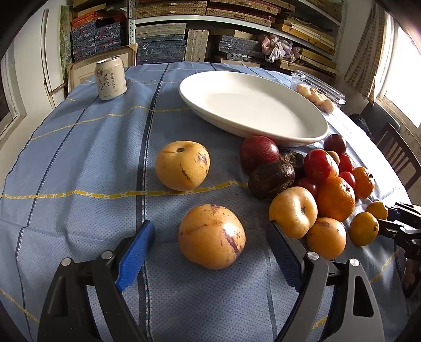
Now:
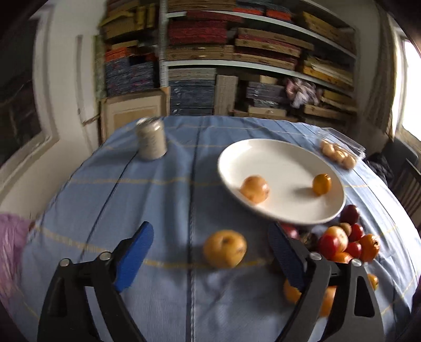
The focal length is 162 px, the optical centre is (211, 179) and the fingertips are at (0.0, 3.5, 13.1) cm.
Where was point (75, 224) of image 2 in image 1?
[31, 176]
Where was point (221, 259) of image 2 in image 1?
[177, 171]
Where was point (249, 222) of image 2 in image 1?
[218, 141]
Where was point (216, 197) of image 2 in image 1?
[178, 120]
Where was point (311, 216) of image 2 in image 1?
[292, 133]
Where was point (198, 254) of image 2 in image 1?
[152, 176]
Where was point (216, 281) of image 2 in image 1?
[176, 209]
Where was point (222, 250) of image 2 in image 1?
[176, 159]
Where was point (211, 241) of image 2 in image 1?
[162, 152]
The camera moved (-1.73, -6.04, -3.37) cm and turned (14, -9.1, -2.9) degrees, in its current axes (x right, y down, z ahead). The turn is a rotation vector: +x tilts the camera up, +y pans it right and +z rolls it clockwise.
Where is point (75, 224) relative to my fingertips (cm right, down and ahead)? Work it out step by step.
In image 1: (31, 176)
Lens distortion: too large to triangulate
Depth: about 20.0 cm
Right of the camera: about -23.6 cm
Down from the camera: about 7.8 cm
From the fingertips = (right, down, depth) - fingertips = (-23.6, 7.8, 20.0) - (0.0, 3.5, 13.1) = (-23.6, 4.3, 6.9) cm
If I closed now, would that point be between the fingertips? no
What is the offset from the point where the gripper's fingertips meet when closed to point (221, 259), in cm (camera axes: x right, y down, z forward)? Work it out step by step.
In image 1: (177, 171)
Lens distortion: too large to triangulate
Depth: about 15.2 cm
Right of the camera: about 1.1 cm
Down from the camera: about 8.2 cm
From the fingertips = (right, down, depth) - fingertips = (1.1, 8.2, 15.2) - (0.0, 3.5, 13.1) = (1.1, 4.7, 2.1) cm
If I closed now, would that point be between the fingertips? no
